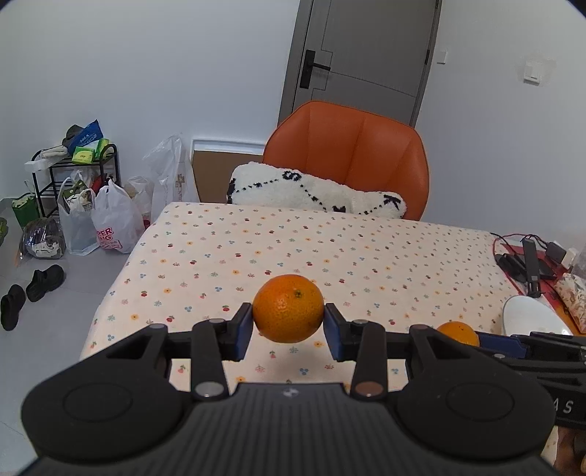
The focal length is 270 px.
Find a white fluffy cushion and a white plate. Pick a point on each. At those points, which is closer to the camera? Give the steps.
White fluffy cushion: at (255, 184), depth: about 68.9 cm
White plate: at (515, 321), depth: about 27.2 cm
Compare the depths: 27.2 < 68.9
Closer to the camera: white plate
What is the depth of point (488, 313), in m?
0.307
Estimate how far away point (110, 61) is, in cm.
105.9
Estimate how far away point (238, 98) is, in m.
1.370
